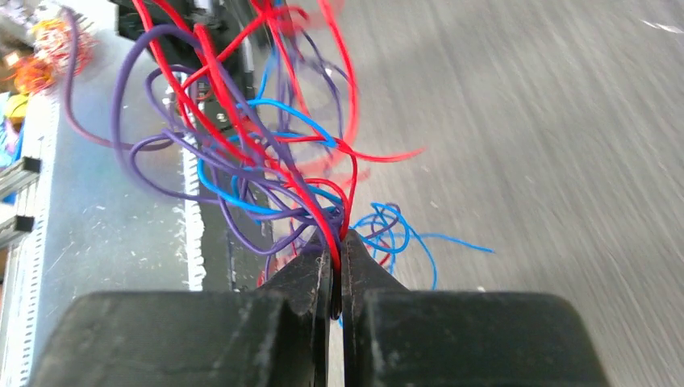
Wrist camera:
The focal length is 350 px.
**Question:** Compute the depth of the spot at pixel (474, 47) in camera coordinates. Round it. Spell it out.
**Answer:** Thirty-two centimetres.

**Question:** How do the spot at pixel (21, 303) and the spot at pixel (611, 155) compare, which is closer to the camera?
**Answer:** The spot at pixel (611, 155).

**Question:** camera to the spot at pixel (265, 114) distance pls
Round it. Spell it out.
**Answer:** Forty-two centimetres.

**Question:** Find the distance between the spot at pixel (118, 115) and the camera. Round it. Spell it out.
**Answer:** Fifty-five centimetres.

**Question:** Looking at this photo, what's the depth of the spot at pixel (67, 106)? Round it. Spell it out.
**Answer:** Sixty-six centimetres.

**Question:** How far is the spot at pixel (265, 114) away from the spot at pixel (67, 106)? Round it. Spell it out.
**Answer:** Fifty-one centimetres.

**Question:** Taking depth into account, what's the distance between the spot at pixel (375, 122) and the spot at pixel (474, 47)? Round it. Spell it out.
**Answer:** Eleven centimetres.

